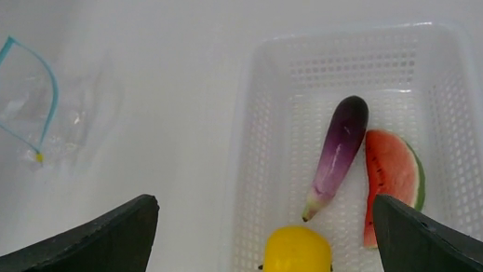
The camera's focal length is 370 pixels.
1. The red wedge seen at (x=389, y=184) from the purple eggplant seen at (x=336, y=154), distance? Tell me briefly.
~0.071 m
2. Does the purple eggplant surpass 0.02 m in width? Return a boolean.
true
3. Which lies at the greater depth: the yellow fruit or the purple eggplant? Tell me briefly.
The purple eggplant, I'd say.
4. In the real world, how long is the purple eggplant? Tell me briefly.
That's around 0.152 m.
